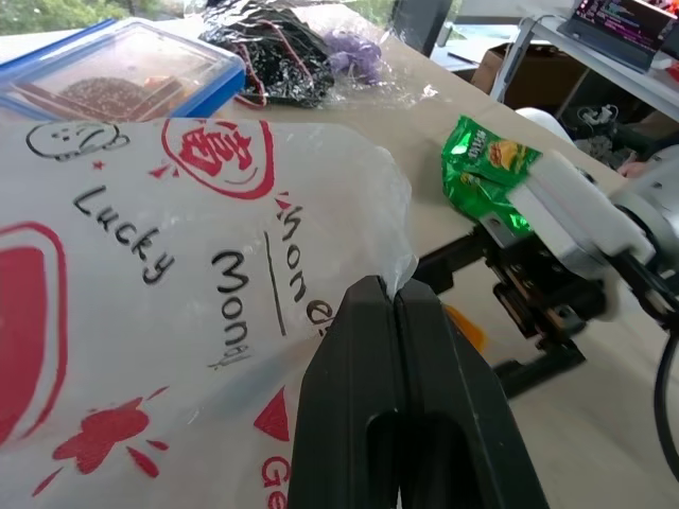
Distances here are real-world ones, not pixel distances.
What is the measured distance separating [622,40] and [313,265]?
58.07 inches

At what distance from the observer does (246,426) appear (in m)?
0.100

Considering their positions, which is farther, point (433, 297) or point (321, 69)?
point (321, 69)

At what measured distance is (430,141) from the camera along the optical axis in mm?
530

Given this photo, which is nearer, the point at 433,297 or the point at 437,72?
the point at 433,297

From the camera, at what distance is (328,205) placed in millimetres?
121

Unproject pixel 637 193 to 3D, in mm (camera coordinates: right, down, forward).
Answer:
(144, -31, 200)

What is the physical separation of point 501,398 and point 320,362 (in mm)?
28

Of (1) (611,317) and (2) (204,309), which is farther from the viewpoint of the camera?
(1) (611,317)

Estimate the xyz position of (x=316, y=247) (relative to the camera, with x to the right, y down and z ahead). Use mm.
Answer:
(-6, -3, 113)

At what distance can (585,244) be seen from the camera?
6.74 inches

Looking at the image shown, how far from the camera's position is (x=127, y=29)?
412 millimetres

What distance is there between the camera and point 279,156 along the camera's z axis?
0.427ft

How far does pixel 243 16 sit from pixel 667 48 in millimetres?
1306

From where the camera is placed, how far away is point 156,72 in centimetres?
37.3

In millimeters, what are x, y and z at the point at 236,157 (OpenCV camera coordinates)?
(-31, -30, 125)

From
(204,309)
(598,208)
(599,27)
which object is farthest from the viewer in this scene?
(599,27)

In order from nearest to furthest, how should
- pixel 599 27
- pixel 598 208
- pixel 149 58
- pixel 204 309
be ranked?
1. pixel 204 309
2. pixel 598 208
3. pixel 149 58
4. pixel 599 27

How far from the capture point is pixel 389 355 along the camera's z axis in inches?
2.62

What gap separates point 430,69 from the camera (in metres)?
0.688

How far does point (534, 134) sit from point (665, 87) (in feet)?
2.668

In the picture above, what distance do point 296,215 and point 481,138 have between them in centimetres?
42.2

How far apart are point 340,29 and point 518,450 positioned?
0.632 m
